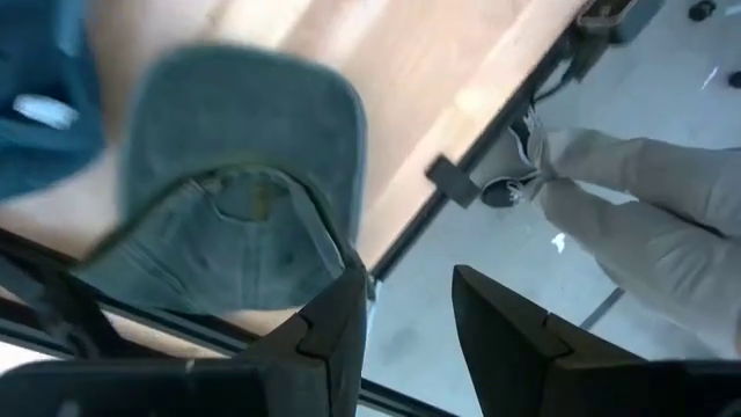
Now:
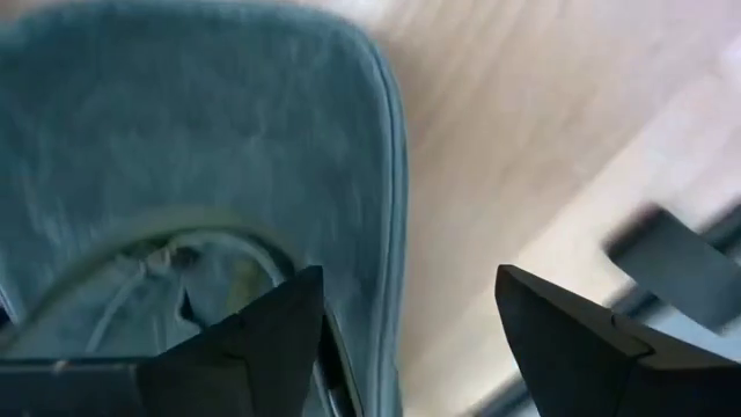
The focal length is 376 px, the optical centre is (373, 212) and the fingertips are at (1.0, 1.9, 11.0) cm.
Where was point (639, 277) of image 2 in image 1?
[438, 184]
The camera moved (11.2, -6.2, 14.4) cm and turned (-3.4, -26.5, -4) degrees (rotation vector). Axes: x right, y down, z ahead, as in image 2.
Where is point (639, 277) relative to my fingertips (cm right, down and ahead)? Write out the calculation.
In image 1: (438, 184)
Lens distortion: small
Corrected for the turn = (438, 184) rotated by (3.4, 26.5, 4) degrees = (654, 165)
Disparity in y = 165 − 277 = -112 px
Pixels from centre = 165 − 212 = -47 px
Depth = (focal length × move down − pixels from centre × move ahead) / disparity = (376 × (-6.2) − (-47) × 14.4) / (-112) = (-2331.2 − (-676.8)) / (-112) = -1654.4 / (-112) = 14.8 cm
Right of the camera = (x − centre x) × depth / focal length = (639 − 373) × 14.8 / 376 = 10.5 cm
Down from the camera = (y − centre y) × depth / focal length = (277 − 212) × 14.8 / 376 = 2.6 cm
Offset = (right, down, depth) − fingertips = (10.5, 2.6, 14.8) − (1.0, 1.9, 11.0) = (9.5, 0.7, 3.8) cm
Is that point where the fingertips would close? no
